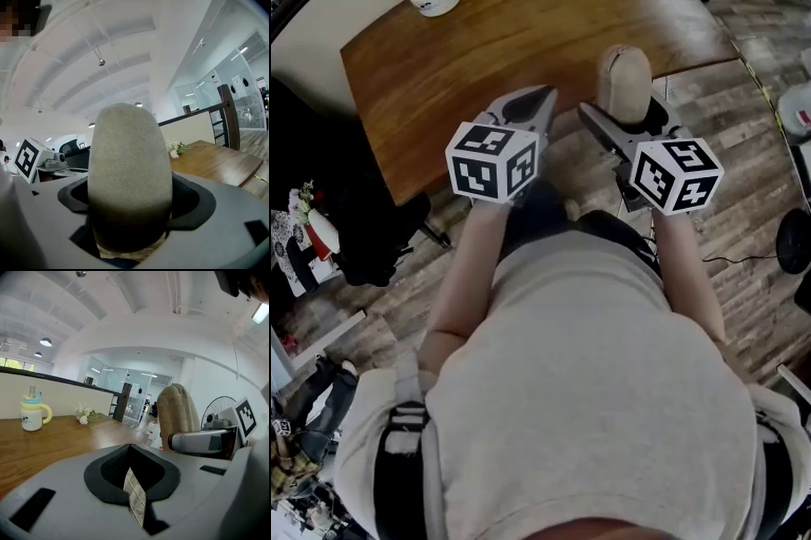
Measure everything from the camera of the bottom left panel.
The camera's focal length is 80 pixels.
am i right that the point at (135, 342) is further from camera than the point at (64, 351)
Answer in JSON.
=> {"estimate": false}
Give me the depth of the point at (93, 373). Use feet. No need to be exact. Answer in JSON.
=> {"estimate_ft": 11}
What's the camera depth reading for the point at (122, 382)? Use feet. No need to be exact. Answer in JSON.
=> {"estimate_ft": 12}
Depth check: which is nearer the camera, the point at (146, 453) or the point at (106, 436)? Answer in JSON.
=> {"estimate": "point at (146, 453)"}
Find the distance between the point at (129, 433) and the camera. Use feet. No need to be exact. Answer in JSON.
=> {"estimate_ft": 2}
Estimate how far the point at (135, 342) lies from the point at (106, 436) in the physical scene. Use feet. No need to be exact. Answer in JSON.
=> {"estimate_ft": 7}
